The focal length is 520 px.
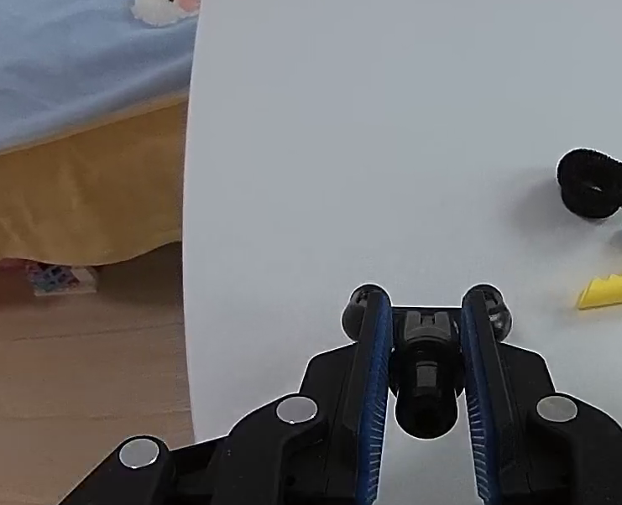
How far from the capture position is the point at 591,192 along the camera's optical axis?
0.196m

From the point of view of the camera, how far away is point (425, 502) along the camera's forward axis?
0.161 metres

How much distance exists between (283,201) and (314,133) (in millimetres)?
43

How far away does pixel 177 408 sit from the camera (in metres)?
0.681

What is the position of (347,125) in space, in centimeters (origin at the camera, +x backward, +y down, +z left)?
(-25.0, -6.3, -1.8)

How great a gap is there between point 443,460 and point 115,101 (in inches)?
15.65

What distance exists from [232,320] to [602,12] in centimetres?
31.0

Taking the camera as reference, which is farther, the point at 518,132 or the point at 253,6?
the point at 253,6

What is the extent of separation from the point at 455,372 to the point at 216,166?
173 millimetres

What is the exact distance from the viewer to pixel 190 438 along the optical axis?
0.658 m

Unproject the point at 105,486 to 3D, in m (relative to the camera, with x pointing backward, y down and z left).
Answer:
(-0.070, 0.036, 0.033)

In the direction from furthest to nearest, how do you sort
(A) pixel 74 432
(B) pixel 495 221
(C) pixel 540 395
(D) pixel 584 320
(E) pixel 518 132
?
(A) pixel 74 432 → (E) pixel 518 132 → (B) pixel 495 221 → (D) pixel 584 320 → (C) pixel 540 395

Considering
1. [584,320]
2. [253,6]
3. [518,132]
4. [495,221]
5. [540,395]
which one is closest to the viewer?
[540,395]

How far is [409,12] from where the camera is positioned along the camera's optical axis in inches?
11.67

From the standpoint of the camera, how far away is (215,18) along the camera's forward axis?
0.313 m

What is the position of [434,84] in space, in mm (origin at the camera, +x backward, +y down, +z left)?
(-260, -90, -64)

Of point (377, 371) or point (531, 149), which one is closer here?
point (377, 371)

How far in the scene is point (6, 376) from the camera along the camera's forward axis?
72.0 centimetres

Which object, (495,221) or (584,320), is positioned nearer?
(584,320)

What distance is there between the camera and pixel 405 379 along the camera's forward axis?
106mm

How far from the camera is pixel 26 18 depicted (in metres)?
0.444

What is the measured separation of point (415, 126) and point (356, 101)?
0.034 meters
